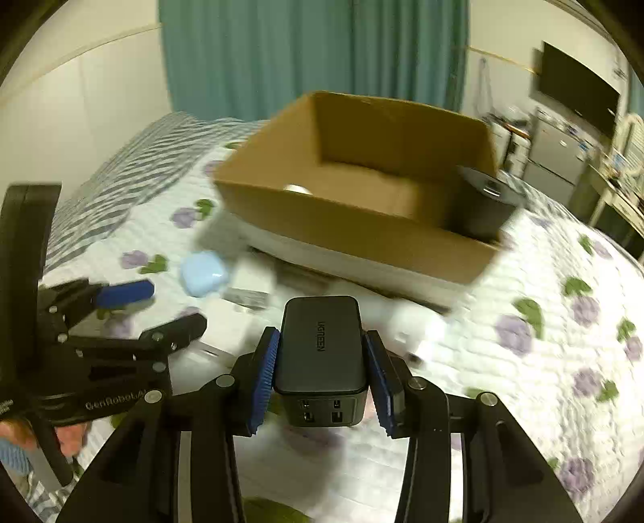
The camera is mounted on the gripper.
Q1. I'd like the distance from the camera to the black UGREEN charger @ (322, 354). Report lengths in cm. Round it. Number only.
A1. 10

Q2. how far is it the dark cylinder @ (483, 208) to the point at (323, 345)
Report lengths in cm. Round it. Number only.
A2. 10

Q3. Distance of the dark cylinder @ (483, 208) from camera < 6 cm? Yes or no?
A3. No

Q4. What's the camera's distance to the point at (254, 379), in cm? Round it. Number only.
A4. 8

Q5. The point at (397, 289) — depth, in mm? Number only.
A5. 184

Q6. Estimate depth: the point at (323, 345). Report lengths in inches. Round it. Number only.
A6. 4

